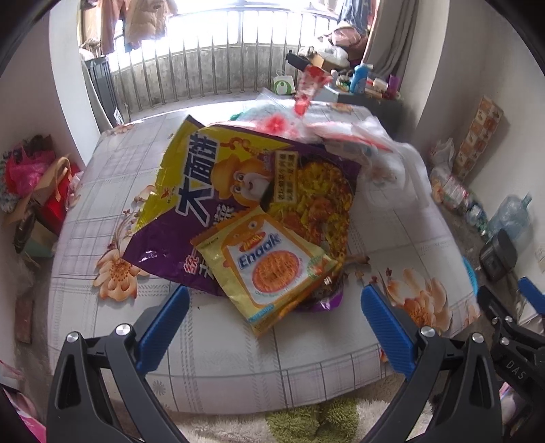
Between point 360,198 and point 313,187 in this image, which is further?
point 360,198

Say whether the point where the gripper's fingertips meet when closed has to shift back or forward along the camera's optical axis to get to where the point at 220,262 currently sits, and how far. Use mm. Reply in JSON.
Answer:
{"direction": "forward", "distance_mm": 62}

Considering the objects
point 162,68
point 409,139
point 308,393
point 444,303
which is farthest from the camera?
point 162,68

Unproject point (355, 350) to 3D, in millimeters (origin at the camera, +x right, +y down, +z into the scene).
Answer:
(78, 115, 164)

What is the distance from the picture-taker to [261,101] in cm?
23.3

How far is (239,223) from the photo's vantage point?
210mm

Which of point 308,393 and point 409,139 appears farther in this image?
point 409,139

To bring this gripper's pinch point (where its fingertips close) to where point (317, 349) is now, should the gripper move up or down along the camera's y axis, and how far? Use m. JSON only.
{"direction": "down", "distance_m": 0.075}

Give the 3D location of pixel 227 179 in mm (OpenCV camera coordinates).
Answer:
(-48, -52, 211)

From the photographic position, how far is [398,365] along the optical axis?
0.06m

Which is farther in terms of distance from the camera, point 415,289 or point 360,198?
point 360,198

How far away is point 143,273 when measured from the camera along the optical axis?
0.649ft

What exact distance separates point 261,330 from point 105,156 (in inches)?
18.60

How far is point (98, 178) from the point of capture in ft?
0.96

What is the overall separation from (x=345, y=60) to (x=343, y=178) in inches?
63.73

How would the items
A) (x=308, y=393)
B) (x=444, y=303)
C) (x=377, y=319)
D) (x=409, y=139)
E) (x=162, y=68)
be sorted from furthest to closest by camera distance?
(x=162, y=68), (x=409, y=139), (x=444, y=303), (x=308, y=393), (x=377, y=319)

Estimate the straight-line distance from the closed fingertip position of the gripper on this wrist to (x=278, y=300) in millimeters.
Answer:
50

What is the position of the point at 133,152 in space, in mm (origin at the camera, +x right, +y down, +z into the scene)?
(-288, -158, 339)

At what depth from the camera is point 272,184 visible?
0.22m

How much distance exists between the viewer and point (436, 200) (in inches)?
40.34

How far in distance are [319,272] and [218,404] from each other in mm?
153

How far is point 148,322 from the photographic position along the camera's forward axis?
0.236 ft

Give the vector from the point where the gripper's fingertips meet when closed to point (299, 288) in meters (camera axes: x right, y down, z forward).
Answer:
(0.023, 0.016, 0.046)

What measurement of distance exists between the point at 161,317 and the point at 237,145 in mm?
181

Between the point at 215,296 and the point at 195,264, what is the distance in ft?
0.12

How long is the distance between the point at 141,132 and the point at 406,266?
581 mm

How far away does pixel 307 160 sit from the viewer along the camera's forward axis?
0.732ft
